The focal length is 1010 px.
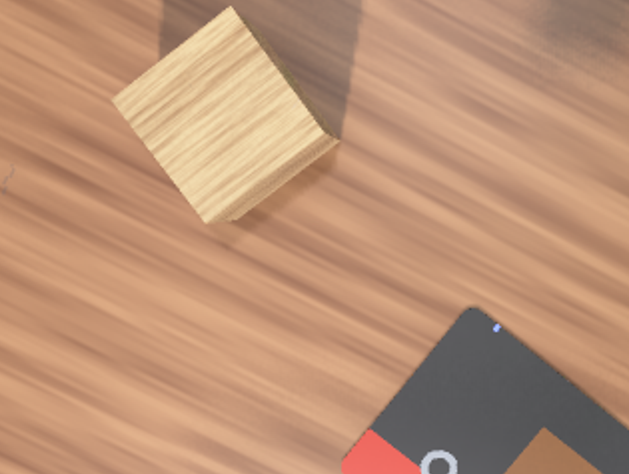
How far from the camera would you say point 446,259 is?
24.7cm

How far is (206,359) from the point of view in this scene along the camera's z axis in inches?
10.07

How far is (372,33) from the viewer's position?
24.7 centimetres

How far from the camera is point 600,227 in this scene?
242mm

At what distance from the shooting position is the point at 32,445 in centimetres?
26.3

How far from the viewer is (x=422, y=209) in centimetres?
24.7

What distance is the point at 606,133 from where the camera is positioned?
0.789 feet

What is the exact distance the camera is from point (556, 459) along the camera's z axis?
244mm

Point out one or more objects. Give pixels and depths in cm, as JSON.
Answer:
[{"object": "block", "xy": [226, 119], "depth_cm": 22.0}]
